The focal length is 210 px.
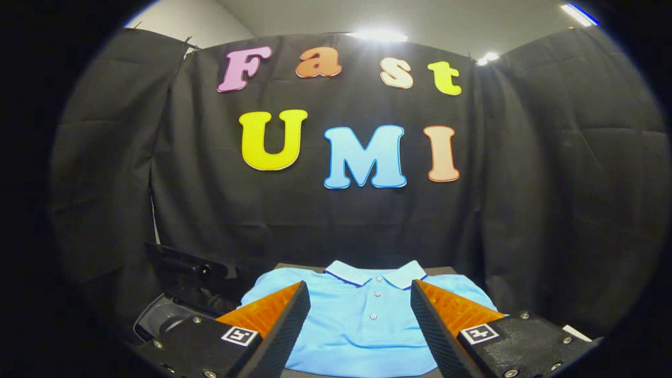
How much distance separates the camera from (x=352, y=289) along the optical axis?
295 millimetres

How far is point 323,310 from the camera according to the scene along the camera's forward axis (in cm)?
24.8

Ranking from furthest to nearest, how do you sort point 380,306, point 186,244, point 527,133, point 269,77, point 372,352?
point 269,77, point 186,244, point 527,133, point 380,306, point 372,352

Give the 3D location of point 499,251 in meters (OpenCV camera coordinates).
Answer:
(0.687, 0.306, 0.681)

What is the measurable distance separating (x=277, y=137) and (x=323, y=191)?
0.361 m

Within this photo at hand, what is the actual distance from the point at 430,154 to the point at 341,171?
1.352 ft

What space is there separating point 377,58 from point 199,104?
0.966m

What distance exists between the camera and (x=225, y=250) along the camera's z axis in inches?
34.87

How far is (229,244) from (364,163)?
75.7cm

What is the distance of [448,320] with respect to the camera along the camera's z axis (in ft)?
0.256

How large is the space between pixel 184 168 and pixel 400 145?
101.4cm

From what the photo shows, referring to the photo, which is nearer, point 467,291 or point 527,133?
point 467,291

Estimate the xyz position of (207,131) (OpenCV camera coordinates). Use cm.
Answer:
(-63.6, -32.1, 87.2)

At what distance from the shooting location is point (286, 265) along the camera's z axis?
1.350ft

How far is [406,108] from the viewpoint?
3.000 feet

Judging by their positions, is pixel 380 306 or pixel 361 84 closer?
pixel 380 306

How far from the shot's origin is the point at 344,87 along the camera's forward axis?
3.038ft

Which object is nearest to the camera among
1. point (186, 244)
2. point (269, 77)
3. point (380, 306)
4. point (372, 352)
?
point (372, 352)

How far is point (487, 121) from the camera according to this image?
841mm

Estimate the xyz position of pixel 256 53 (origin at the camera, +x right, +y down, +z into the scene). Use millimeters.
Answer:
(-471, -850, 896)

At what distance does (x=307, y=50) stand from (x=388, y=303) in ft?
4.137

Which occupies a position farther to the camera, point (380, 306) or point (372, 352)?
point (380, 306)

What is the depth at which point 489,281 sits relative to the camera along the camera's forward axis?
684 millimetres
